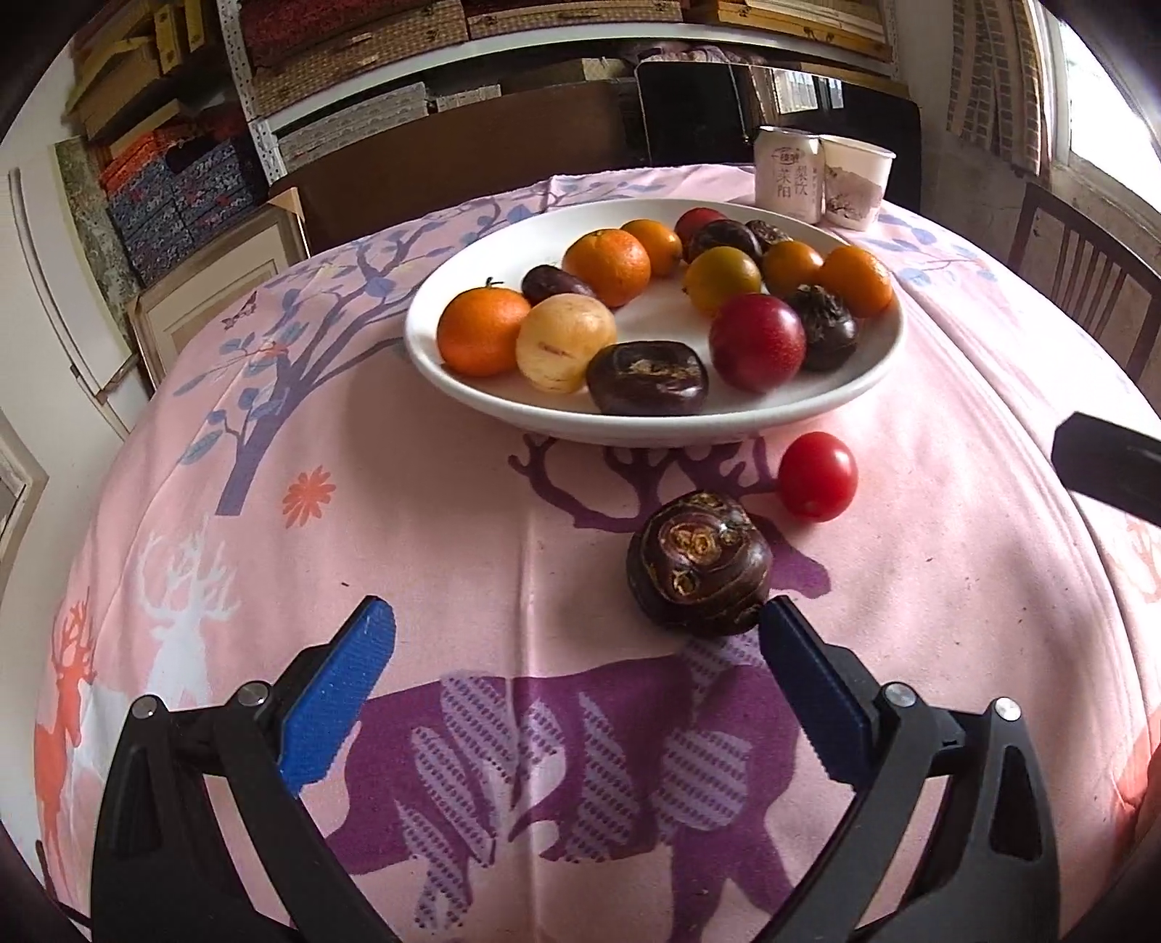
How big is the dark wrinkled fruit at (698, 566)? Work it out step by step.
Actual size ≈ 3.8 cm
Opposite edges: (686, 631), (713, 493)
Size in the image = √((713 - 686)² + (631 - 493)²) = 141 px
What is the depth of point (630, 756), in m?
0.101
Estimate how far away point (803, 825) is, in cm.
7.8
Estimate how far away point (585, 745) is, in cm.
10.5
